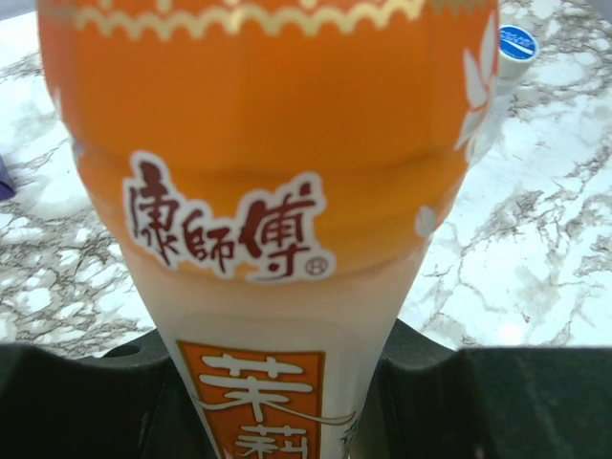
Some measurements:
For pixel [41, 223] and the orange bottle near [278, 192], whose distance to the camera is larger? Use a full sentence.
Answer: In terms of distance to the camera, between pixel [41, 223] and the orange bottle near [278, 192] the larger belongs to pixel [41, 223].
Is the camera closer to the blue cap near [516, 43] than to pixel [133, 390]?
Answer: no
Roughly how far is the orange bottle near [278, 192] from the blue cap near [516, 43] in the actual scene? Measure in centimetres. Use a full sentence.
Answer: Between the orange bottle near [278, 192] and the blue cap near [516, 43], the distance is 23.1 cm.
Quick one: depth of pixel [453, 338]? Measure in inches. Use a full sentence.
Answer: The camera is separated from pixel [453, 338] by 14.2 in.
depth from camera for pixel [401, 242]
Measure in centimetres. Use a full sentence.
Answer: From the lens, pixel [401, 242] is about 5.2 cm away.
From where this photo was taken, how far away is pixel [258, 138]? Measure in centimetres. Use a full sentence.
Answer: Pixel [258, 138] is at a depth of 4.0 cm.
